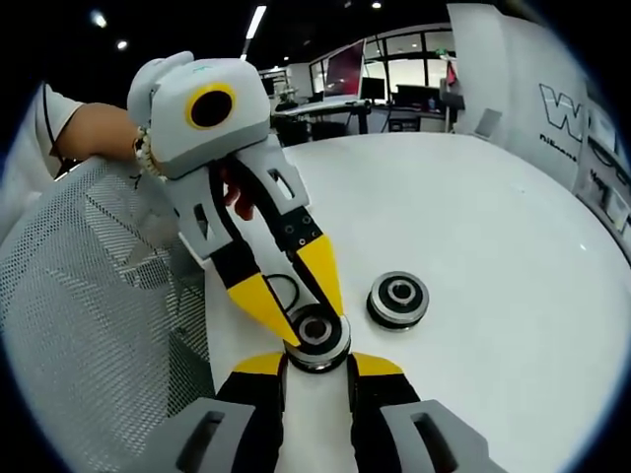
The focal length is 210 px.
Query: Could you estimate how far the spot at (328, 292) is from the camera in mm?
Result: approx. 118 millimeters
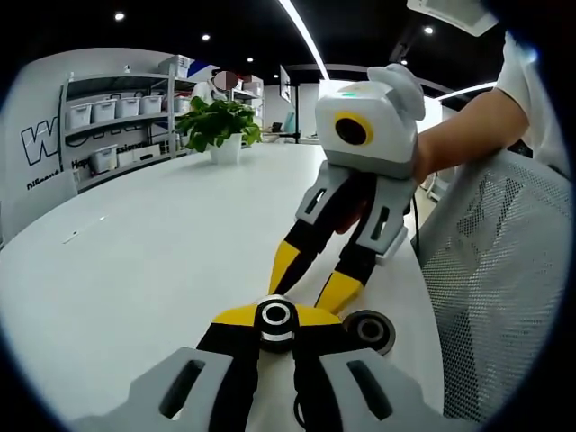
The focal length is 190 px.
Query: Could you estimate how far the spot at (282, 112) is from the camera in mm?
Result: approx. 4902 millimeters
